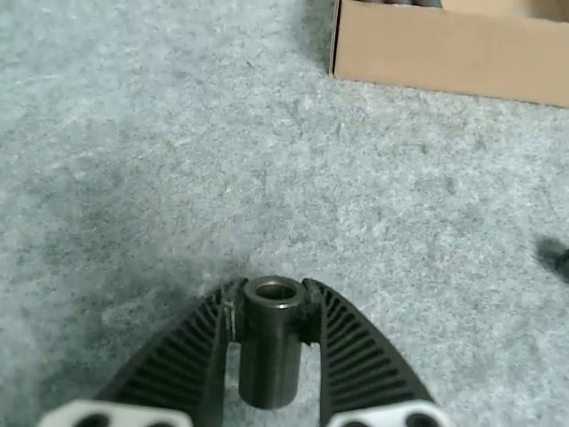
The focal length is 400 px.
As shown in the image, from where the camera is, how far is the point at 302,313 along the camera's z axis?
4.45 inches

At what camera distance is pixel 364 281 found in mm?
175

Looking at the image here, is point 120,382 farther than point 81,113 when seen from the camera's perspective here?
No

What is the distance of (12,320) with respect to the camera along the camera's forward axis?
165mm

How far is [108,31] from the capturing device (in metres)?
0.256

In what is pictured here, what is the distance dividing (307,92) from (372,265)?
0.110 metres

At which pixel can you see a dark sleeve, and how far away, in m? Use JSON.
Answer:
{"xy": [269, 342], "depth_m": 0.110}

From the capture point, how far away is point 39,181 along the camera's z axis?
19.9 centimetres

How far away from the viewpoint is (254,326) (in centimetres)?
11.0

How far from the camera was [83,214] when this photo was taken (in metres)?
0.190

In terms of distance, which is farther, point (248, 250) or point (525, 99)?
point (525, 99)

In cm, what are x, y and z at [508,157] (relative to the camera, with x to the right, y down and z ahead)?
(11.0, -2.9, 20.9)

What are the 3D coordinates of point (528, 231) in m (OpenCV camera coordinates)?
(0.109, 0.008, 0.188)

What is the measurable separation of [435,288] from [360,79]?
0.128 meters

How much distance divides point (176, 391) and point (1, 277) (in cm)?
14.1

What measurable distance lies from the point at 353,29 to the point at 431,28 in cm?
3.8

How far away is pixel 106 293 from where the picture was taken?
0.561 ft

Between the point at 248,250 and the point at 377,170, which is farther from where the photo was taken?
the point at 377,170
